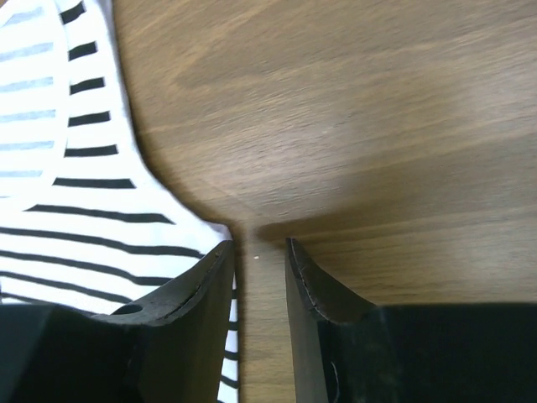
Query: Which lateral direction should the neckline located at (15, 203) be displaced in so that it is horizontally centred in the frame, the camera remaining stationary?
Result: Right.
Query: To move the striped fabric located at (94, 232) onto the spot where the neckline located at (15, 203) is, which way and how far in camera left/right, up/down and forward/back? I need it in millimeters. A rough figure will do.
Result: Left by 71mm, up by 18mm, forward by 29mm.
